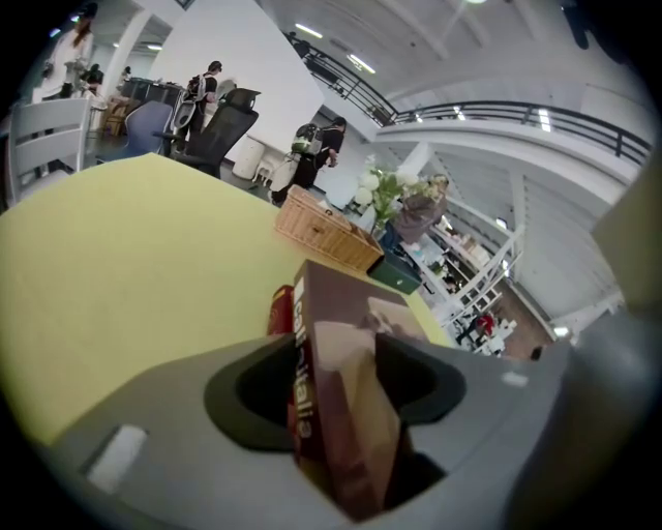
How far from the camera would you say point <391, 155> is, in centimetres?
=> 441.8 centimetres
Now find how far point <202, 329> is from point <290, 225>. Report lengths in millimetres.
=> 283 millimetres
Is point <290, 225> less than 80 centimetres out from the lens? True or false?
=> true
